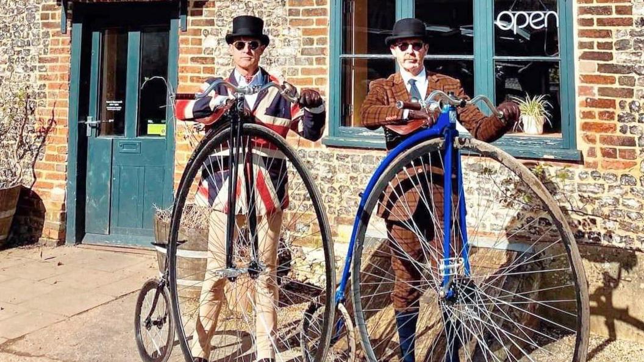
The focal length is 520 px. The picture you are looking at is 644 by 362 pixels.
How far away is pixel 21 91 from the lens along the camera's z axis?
18.6 feet

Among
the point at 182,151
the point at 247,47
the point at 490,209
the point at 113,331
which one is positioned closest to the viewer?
the point at 247,47

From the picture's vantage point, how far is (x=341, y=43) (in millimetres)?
4648

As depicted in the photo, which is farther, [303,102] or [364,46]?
[364,46]

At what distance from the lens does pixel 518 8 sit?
4273 mm

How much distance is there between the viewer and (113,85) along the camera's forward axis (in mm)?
5672

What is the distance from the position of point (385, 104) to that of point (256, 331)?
132 cm

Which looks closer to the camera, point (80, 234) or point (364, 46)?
point (364, 46)

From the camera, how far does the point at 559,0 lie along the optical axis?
4074 mm

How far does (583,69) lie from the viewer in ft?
12.8

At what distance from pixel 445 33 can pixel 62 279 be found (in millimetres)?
3953

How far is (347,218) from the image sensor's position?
4.55m

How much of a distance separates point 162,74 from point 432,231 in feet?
12.9

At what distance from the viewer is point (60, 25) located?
554cm

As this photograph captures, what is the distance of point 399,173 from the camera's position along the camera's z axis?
100 inches

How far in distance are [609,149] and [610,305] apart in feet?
3.67

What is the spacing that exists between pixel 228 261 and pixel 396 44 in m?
1.34

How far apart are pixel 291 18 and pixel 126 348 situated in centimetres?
311

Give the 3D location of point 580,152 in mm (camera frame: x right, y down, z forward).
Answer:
(1929, -211, 3875)

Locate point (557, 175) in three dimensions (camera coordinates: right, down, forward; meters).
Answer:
(1.78, -0.04, 3.92)

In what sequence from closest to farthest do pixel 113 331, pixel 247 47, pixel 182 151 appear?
1. pixel 247 47
2. pixel 113 331
3. pixel 182 151

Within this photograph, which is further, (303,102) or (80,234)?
(80,234)

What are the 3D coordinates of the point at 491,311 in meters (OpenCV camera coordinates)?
(0.87, 0.67, 2.67)
